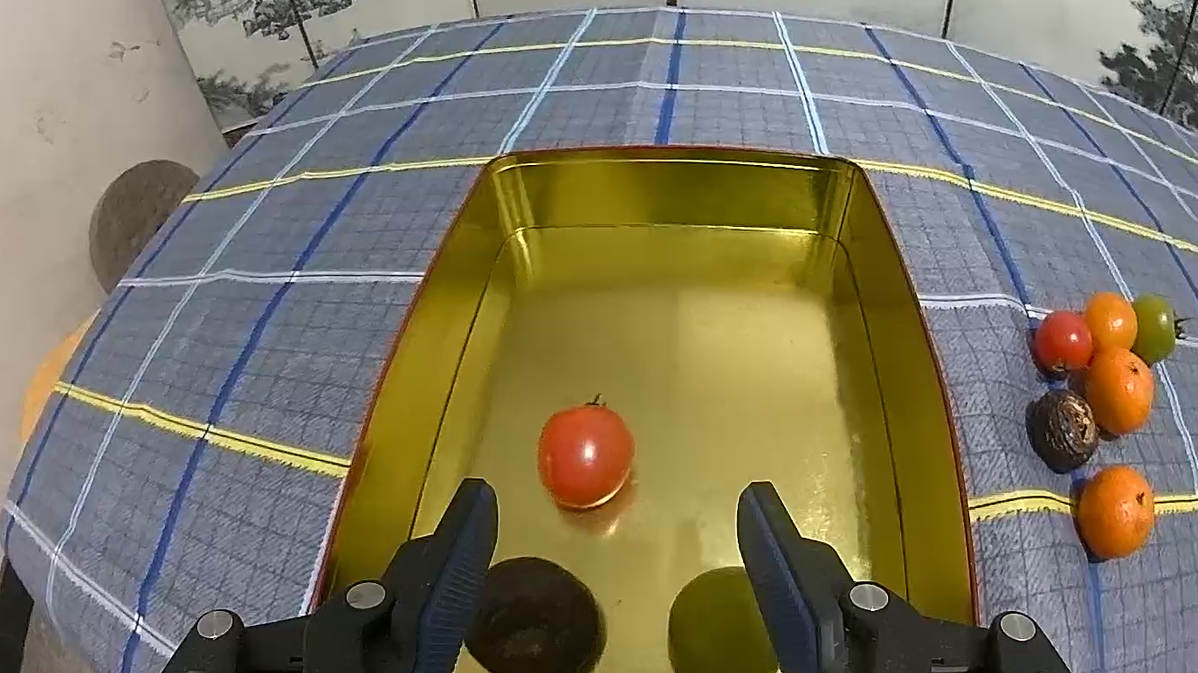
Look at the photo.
### With pixel x growing to the right, is the x of the green fruit @ (721, 648) minus the x of the dark brown fruit @ (536, 632) positive or negative?
Positive.

### Tracing a straight line with your finger from the green fruit @ (721, 648) toward the dark brown fruit @ (536, 632), do you move left or right?
Left.

